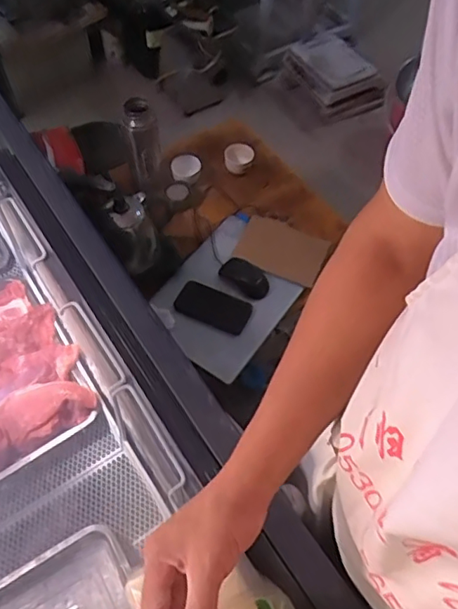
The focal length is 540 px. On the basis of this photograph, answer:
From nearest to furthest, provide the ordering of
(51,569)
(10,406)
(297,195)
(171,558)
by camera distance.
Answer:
(171,558) → (51,569) → (10,406) → (297,195)

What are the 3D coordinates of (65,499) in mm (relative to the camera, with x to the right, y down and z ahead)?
(-290, 347, 950)

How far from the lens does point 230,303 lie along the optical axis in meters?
1.176

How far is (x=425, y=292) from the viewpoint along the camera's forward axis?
32.1 centimetres

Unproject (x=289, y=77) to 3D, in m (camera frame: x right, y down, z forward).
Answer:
(0.292, -1.109, 2.657)

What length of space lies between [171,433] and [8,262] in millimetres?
728

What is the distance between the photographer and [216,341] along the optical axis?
1100mm

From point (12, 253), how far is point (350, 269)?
1054 millimetres

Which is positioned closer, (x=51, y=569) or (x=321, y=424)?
(x=321, y=424)

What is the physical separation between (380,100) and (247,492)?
2.434 m

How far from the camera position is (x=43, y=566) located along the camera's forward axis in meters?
0.869

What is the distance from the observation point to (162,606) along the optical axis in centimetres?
43.6

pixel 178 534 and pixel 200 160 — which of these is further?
pixel 200 160

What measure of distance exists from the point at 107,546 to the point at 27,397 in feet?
0.997

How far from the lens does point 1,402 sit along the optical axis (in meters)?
0.994

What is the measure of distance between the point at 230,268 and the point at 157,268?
0.164m

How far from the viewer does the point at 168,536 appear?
0.443 metres

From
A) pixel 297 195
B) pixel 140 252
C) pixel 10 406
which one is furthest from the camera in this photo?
pixel 297 195

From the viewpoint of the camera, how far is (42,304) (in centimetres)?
111.4

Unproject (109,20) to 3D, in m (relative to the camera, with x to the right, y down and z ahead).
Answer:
(-0.539, -1.276, 2.424)

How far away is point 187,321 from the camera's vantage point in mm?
1128

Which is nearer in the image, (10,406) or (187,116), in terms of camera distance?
(10,406)

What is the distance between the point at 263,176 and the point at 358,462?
114.8 centimetres
